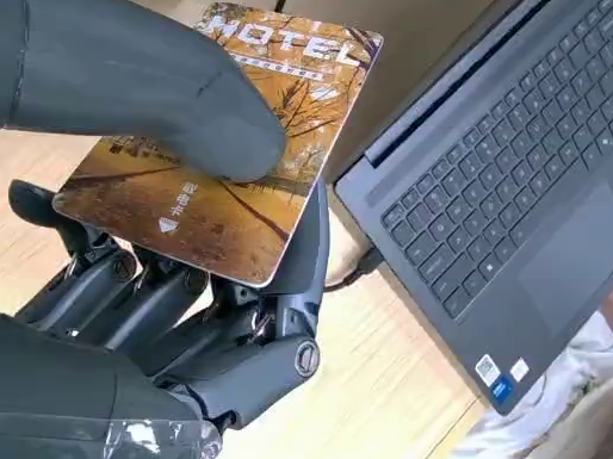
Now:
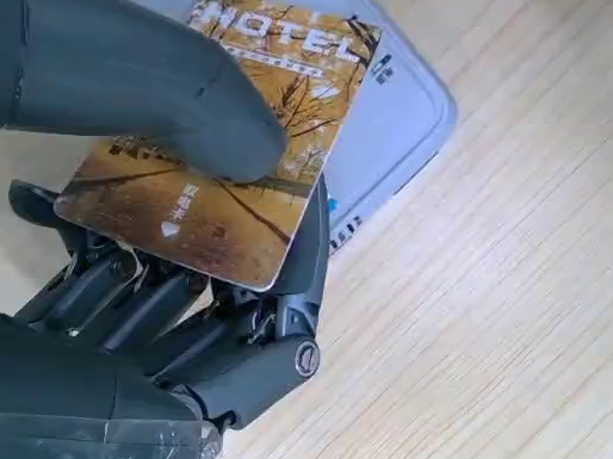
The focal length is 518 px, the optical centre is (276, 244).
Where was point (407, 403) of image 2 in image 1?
[10, 270]
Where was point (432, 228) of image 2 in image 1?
[24, 145]
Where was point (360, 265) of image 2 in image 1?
out of view
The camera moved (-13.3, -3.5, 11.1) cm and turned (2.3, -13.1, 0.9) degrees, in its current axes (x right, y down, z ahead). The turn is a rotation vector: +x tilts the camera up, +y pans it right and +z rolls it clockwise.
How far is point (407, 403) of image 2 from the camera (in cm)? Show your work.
Match in image 1: (10, 270)
Lens distortion: small
With the camera's turn undone = (10, 270) rotated by (-2.3, 13.1, -0.9) degrees = (146, 291)
Shift in x = 146 - 407 = -261 px
Pixels from centre = 146 - 276 = -130 px
Depth = (focal length * move right - pixels from centre * move ahead) / shift = (518 * (-13.3) - (-130) * 11.1) / (-261) = (-6889.4 - (-1443)) / (-261) = -5446.4 / (-261) = 20.9 cm
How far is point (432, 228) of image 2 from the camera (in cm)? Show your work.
Match in image 1: (24, 145)
Lens distortion: small
With the camera's turn undone = (24, 145) rotated by (-2.3, 13.1, -0.9) degrees = (158, 176)
Shift in x = 158 - 432 = -274 px
Pixels from centre = 158 - 276 = -118 px
Depth = (focal length * move right - pixels from centre * move ahead) / shift = (518 * (-13.3) - (-118) * 11.1) / (-274) = (-6889.4 - (-1309.8)) / (-274) = -5579.6 / (-274) = 20.4 cm
